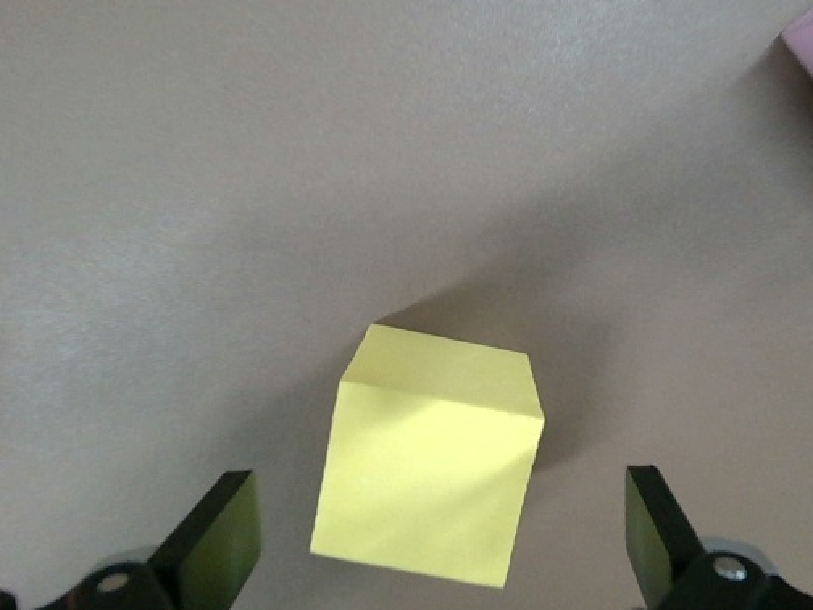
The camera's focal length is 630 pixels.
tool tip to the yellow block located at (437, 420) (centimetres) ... 1.6
